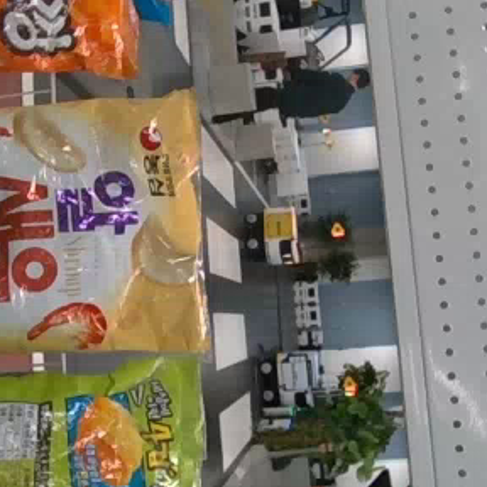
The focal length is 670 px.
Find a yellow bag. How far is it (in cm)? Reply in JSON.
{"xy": [29, 227], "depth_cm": 42.0}
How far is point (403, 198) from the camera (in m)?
0.461
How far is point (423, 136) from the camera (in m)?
0.463
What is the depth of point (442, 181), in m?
0.459
